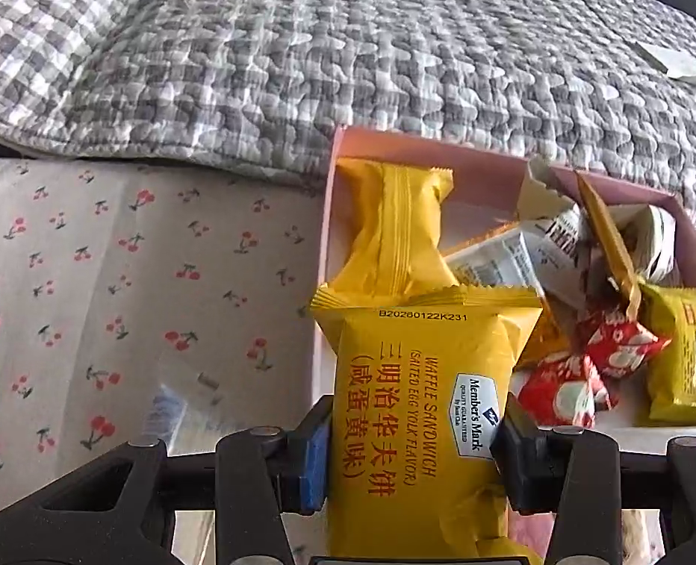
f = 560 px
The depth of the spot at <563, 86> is 0.392m.
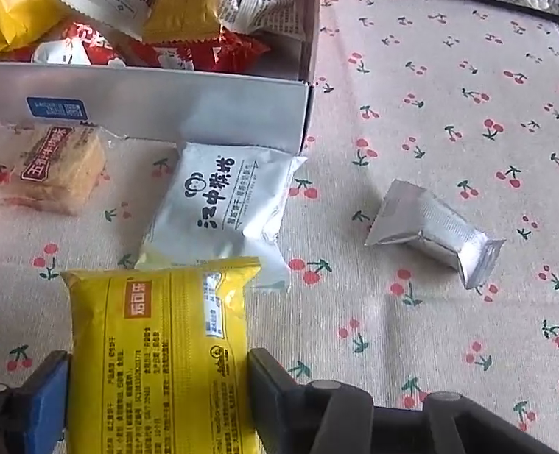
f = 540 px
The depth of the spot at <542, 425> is 0.191m.
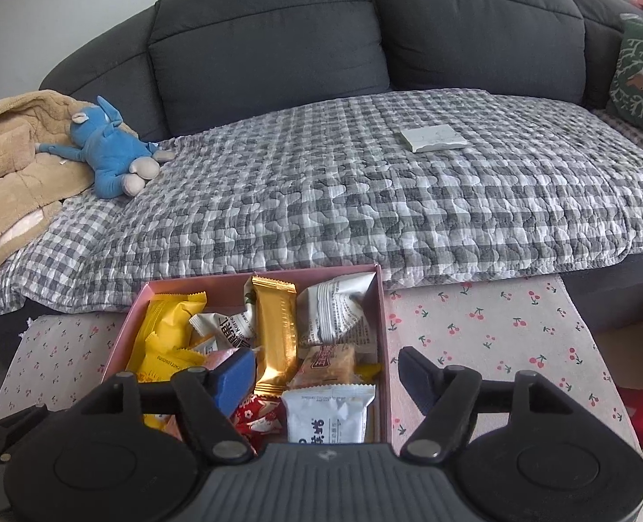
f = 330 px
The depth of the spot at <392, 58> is 0.666m.
